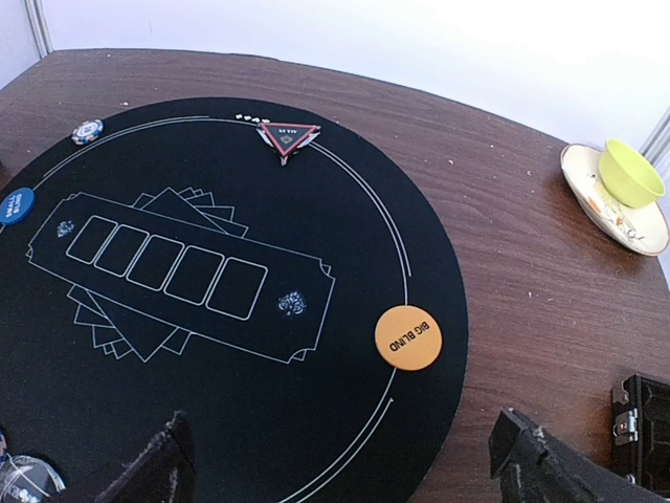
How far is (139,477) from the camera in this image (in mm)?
61

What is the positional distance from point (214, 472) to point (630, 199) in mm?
533

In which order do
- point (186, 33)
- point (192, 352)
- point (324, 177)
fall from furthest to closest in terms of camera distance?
point (186, 33) > point (324, 177) > point (192, 352)

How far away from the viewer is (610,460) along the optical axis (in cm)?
19.4

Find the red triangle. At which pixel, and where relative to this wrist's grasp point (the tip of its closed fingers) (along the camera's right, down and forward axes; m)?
[289,136], offset (-0.053, -0.167, 0.253)

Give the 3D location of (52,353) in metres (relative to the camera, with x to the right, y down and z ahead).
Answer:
(-0.208, 0.076, 0.190)

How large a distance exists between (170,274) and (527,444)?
249mm

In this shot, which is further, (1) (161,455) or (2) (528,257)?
(2) (528,257)

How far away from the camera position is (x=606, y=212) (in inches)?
14.35

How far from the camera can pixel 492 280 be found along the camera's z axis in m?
0.287

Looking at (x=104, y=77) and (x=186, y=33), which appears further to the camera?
(x=186, y=33)

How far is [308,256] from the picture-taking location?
0.273 meters

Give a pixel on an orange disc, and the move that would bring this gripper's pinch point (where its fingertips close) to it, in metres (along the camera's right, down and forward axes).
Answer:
[408, 336], offset (0.046, 0.007, 0.148)

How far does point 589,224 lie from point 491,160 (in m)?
0.147

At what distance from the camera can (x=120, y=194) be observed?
0.285 metres

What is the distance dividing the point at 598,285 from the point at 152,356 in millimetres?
408

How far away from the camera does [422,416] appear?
21.0 centimetres

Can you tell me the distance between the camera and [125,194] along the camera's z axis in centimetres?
28.6

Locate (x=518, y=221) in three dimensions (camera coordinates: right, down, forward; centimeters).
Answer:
(18.5, -2.8, 33.8)
